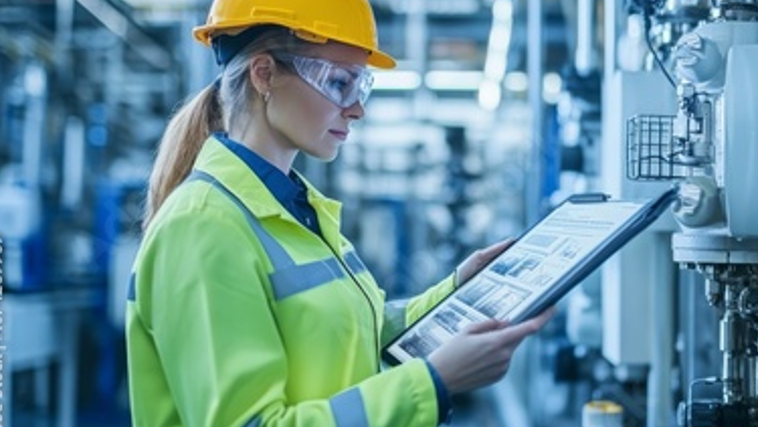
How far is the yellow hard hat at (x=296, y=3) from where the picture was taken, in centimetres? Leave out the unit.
177.2

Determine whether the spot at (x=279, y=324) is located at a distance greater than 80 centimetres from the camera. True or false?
True

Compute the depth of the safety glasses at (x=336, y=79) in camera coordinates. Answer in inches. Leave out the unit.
69.6

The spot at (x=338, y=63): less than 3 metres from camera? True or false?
True

